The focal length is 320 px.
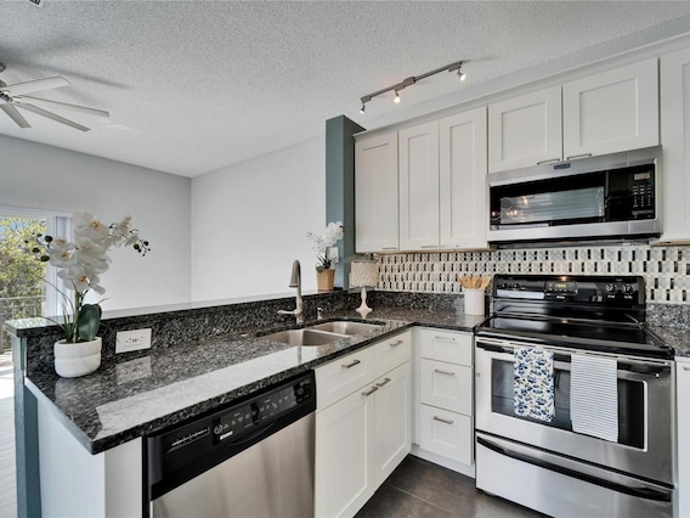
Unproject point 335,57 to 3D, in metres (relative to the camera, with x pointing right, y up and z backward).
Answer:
(-0.07, 1.36, -2.15)

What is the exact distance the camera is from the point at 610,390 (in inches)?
59.4

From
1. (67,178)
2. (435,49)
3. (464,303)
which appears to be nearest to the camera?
(435,49)

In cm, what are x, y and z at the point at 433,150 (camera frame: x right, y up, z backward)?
(65, 81, -242)

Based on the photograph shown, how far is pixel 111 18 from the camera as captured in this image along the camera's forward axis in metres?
1.76

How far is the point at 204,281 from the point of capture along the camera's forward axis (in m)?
4.93

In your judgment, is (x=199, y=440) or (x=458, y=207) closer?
(x=199, y=440)

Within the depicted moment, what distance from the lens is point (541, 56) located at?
223 centimetres

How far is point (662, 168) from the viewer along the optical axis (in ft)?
5.76

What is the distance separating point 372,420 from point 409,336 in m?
0.60

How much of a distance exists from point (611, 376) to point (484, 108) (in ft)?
5.67

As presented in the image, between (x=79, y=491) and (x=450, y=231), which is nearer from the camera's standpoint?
(x=79, y=491)

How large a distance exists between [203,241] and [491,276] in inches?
165

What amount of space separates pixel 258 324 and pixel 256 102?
78.8 inches

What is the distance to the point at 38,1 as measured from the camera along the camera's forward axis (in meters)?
1.60

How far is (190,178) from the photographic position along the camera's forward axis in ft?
16.7

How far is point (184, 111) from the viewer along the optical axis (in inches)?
113

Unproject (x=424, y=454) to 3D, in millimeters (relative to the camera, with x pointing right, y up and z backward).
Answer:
(516, -1284, -2123)

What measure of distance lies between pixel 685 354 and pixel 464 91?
2.19 m

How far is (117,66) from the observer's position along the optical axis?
2193mm

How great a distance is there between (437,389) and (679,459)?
1.03 metres

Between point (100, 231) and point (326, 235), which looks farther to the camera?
point (326, 235)

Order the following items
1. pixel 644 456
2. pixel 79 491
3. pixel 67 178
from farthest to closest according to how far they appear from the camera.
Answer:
pixel 67 178
pixel 644 456
pixel 79 491
